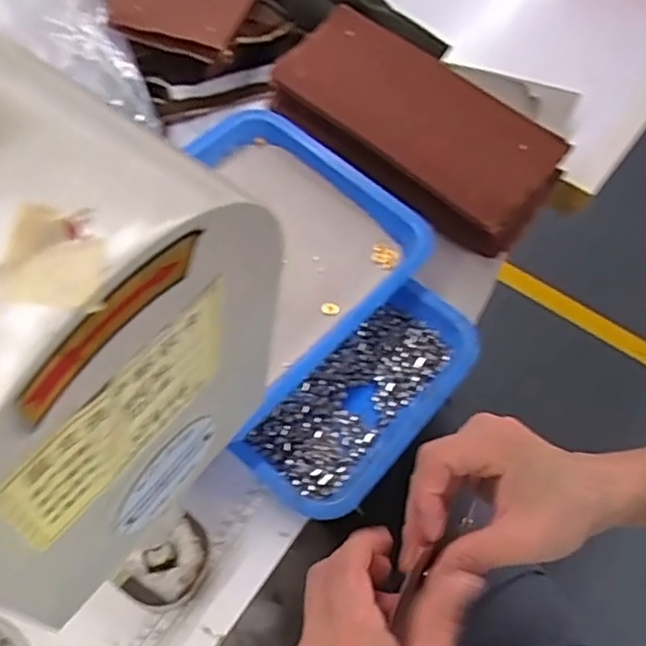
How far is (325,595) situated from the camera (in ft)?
1.018

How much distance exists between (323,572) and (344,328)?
0.719 ft

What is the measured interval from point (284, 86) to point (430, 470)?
1.344 ft

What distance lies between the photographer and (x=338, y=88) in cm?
61.4

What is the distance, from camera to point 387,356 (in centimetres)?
54.6

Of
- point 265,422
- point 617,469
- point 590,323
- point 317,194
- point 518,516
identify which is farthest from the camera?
point 590,323

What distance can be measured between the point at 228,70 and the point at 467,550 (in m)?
0.515

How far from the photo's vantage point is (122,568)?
0.435 meters

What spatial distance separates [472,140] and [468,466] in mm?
348

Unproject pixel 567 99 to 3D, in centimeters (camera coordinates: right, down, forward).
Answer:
(23.2, -21.1, 67.5)

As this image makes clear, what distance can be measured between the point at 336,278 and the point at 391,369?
0.090 m

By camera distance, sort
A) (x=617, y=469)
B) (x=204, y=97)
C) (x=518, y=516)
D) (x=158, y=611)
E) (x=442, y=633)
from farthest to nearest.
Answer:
(x=204, y=97) → (x=158, y=611) → (x=617, y=469) → (x=518, y=516) → (x=442, y=633)

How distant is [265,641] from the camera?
0.860 m

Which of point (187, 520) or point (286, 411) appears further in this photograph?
point (286, 411)

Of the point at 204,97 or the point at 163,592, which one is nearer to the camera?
the point at 163,592

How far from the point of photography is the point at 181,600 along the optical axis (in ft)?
1.432

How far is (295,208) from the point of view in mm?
566

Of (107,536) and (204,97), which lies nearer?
(107,536)

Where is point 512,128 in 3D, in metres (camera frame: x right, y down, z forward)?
(0.166, -0.171, 0.618)

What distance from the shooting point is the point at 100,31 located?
59.3 cm

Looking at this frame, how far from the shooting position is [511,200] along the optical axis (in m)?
0.590

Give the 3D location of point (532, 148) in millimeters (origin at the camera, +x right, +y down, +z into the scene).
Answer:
(182, -151, 612)

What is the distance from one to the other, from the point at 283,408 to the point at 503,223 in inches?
9.77
